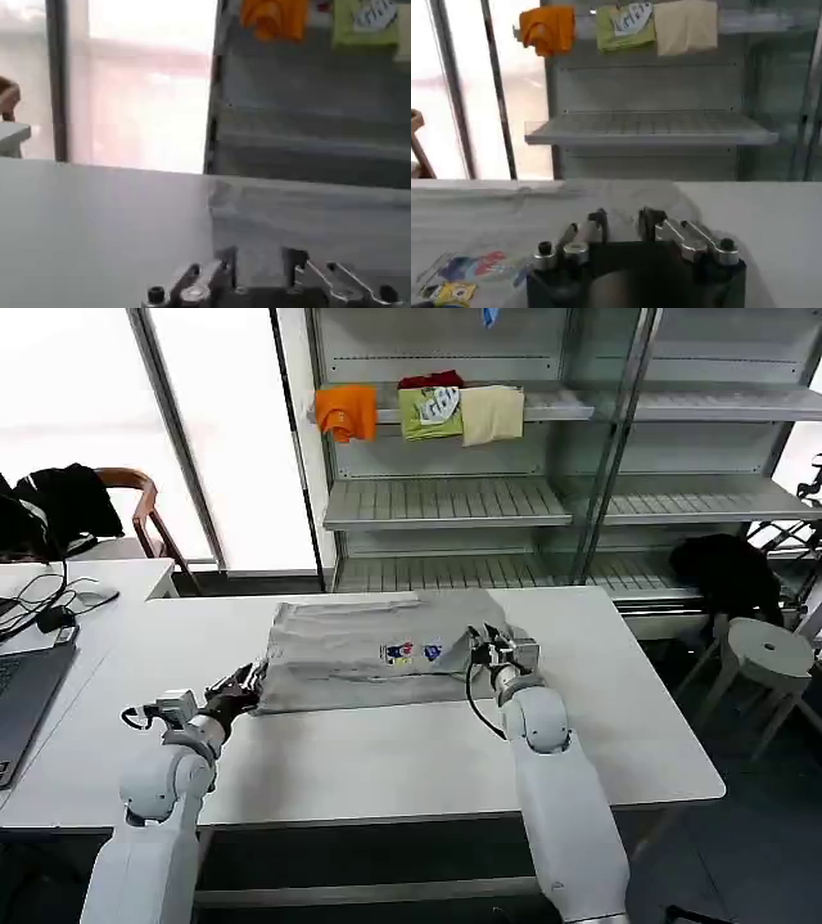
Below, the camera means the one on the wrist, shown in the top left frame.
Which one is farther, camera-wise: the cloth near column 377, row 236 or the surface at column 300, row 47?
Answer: the surface at column 300, row 47
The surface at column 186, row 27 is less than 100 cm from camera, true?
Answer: no
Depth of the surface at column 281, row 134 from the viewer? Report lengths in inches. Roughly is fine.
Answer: around 44 in
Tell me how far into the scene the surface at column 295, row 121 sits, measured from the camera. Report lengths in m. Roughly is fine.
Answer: around 1.27 m
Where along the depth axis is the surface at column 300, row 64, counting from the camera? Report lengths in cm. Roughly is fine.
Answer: around 136 cm
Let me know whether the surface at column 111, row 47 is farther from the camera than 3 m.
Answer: no
